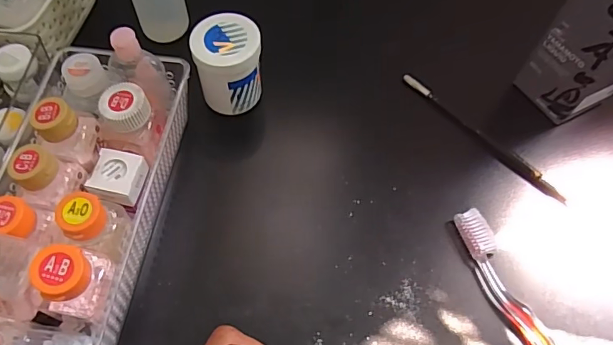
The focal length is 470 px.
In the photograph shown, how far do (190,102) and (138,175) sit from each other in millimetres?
97

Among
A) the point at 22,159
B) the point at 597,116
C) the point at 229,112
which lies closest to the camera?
the point at 22,159

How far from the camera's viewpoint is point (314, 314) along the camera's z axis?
333 mm

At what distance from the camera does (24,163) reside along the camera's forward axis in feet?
1.00

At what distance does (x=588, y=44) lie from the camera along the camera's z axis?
37.1 cm

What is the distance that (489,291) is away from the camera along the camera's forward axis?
35.2 centimetres

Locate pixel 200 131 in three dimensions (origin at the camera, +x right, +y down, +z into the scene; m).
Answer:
(-0.100, -0.037, 0.428)

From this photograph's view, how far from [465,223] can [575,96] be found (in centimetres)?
13.4

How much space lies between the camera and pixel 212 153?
0.45 m

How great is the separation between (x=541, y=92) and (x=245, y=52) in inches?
9.73

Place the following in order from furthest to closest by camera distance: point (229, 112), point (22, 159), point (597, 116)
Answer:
1. point (597, 116)
2. point (229, 112)
3. point (22, 159)

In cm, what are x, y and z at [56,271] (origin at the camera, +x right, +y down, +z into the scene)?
(-13.8, 5.4, 24.0)

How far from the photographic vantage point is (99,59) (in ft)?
1.16

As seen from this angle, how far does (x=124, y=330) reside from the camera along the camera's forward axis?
32.4cm

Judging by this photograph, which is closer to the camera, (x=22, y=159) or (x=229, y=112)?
(x=22, y=159)

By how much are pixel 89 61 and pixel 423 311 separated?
1.019 feet

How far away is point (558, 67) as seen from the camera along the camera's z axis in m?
0.40

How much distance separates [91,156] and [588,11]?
0.37 m

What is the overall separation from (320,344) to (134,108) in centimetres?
21.6

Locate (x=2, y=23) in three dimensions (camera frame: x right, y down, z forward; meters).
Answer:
(-0.276, -0.134, 0.408)

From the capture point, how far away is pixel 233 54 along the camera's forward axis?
37.0 centimetres

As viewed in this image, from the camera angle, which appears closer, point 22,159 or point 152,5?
point 22,159

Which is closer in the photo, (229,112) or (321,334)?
(321,334)
